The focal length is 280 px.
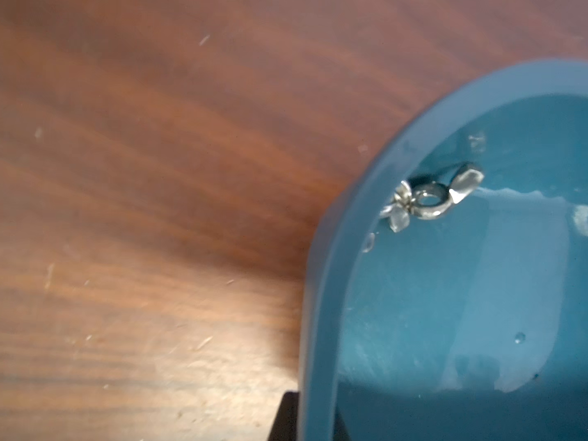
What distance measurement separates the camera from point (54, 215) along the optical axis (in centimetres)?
10.7

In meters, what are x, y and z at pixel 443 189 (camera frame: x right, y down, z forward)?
(0.064, -0.012, 0.116)

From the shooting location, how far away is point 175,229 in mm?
117

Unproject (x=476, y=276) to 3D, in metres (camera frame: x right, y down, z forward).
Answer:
(0.095, 0.028, 0.138)

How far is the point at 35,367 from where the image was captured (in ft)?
0.367

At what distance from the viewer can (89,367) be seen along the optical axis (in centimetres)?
11.7

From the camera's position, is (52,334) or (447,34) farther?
(447,34)

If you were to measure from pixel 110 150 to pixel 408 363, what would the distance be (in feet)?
0.528

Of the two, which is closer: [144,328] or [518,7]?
[144,328]

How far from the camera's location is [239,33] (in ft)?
0.372

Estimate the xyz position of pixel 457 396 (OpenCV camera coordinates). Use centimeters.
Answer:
(9.1, 9.2, 14.4)

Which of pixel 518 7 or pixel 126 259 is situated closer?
pixel 126 259

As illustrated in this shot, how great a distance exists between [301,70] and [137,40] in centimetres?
6.1

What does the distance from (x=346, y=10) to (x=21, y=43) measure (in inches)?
4.60

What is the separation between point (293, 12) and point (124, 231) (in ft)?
0.350

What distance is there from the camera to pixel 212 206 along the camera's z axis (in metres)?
0.120

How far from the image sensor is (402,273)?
130mm

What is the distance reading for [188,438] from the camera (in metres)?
0.132

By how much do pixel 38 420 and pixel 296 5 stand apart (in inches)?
7.56

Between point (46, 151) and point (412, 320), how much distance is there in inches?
6.53

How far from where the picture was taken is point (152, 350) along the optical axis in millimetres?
122
